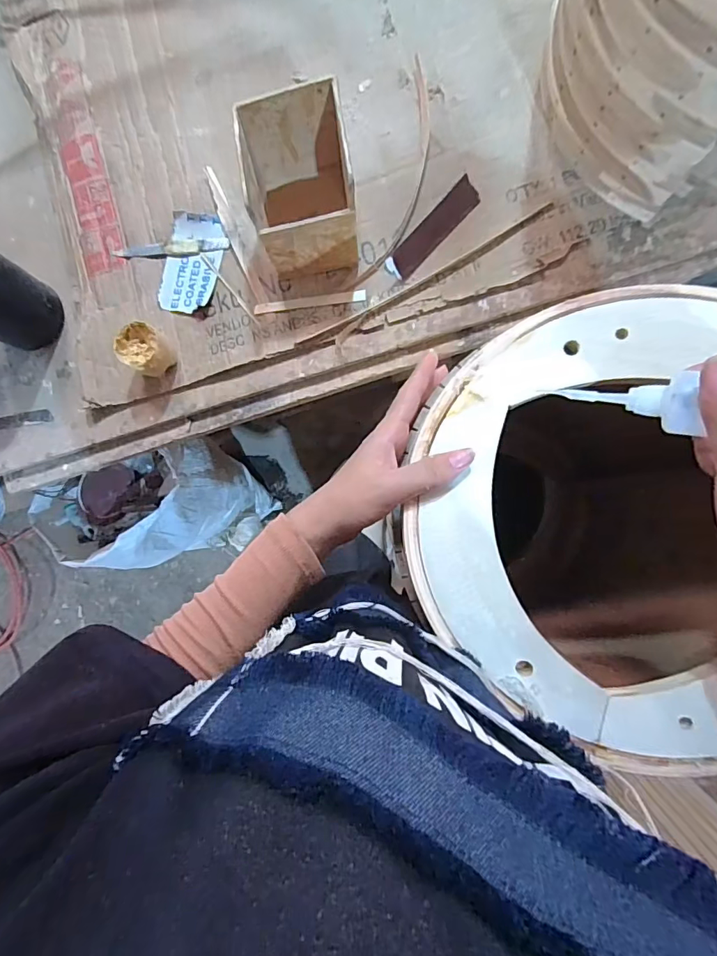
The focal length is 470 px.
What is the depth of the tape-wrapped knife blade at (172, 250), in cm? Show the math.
Edge pixels: (115, 256), (229, 242)
Real span ≈ 15.2 cm
Span in the image = √((229 − 115)² + (256 − 242)²) = 115 px
Distance from the camera = focal length × real span ÷ span in the image = 470 × 15.2 ÷ 115 = 62.1 cm
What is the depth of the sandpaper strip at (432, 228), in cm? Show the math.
Edge pixels: (474, 186), (391, 275)
Real span ≈ 14.5 cm
Span in the image = √((474 − 391)² + (275 − 186)²) = 122 px
Distance from the camera = focal length × real span ÷ span in the image = 470 × 14.5 ÷ 122 = 55.9 cm
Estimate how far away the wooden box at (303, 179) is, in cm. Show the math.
Edge pixels: (279, 91), (313, 276)
Real span ≈ 21.1 cm
Span in the image = √((313 − 279)² + (276 − 91)²) = 188 px
Distance from the camera = focal length × real span ÷ span in the image = 470 × 21.1 ÷ 188 = 52.8 cm
